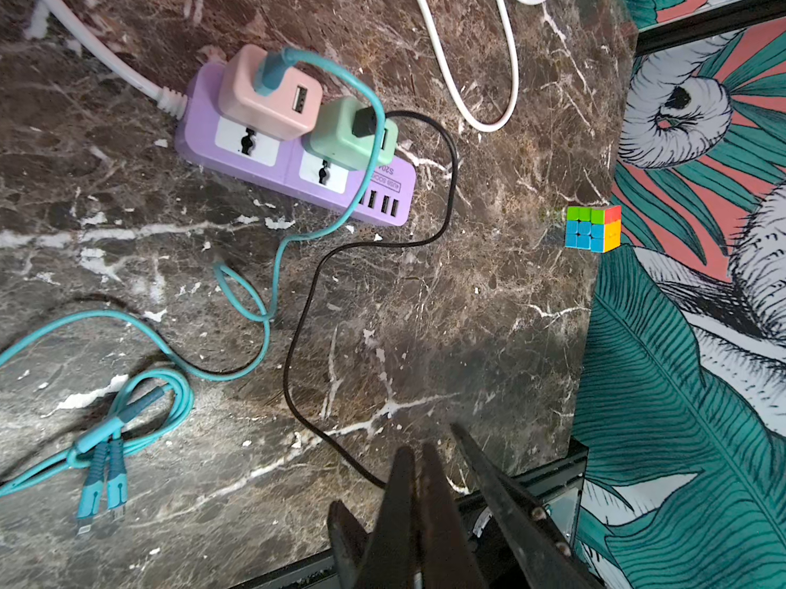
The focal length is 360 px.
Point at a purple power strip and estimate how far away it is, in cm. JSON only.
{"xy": [214, 143], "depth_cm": 19.4}
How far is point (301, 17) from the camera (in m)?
0.247
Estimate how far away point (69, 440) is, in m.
0.190
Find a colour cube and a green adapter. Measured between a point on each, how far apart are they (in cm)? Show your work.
Colour cube: pixel (593, 225), depth ≈ 49.3 cm
Green adapter: pixel (338, 141), depth ≈ 19.6 cm
Difference in the image plane ≈ 28.8 cm
Depth difference = 49.3 − 19.6 = 29.7 cm
Total distance = √(difference in the image plane² + depth difference²) = √(28.8² + 29.7²) = 41.4 cm
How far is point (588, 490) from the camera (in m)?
0.644
